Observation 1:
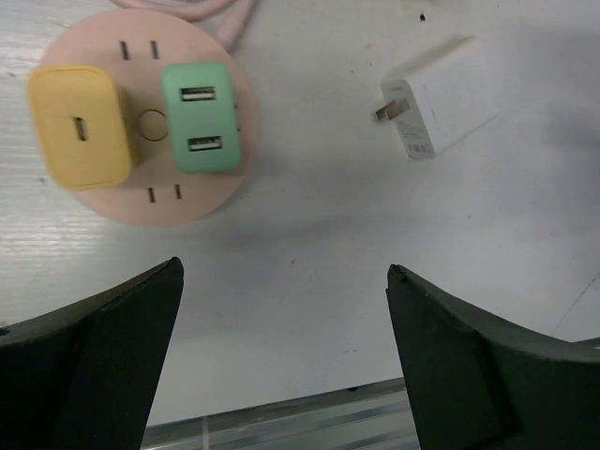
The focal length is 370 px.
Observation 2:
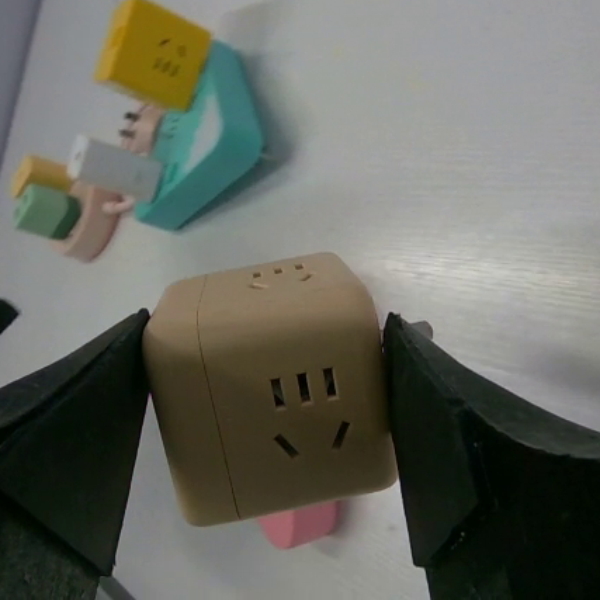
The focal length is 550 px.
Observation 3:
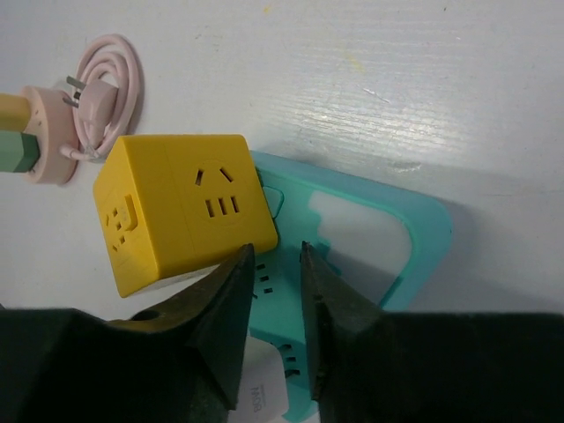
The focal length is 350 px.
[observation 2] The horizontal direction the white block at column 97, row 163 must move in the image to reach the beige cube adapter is right.
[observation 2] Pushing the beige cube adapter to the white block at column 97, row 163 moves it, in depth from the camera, farther
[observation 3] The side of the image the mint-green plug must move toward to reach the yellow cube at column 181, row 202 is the right.
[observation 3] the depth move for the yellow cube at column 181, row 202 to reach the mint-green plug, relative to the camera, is farther
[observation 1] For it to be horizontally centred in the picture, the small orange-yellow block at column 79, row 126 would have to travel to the right.
